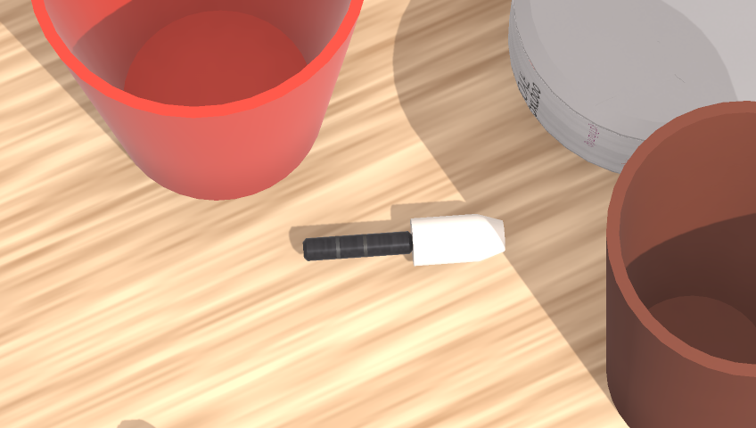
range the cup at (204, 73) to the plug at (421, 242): 3.2 in
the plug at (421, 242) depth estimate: 25.5 in
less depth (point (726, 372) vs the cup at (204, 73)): point (726, 372)
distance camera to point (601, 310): 25.8 in
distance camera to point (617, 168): 26.0 in
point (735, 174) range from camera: 23.1 in
